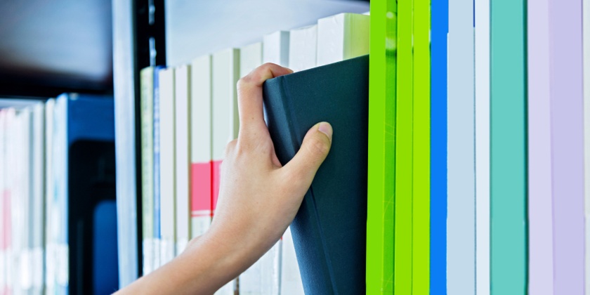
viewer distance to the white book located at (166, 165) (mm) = 1075
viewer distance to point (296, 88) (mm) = 776
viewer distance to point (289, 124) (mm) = 778
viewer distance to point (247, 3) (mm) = 1192
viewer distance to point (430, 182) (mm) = 724
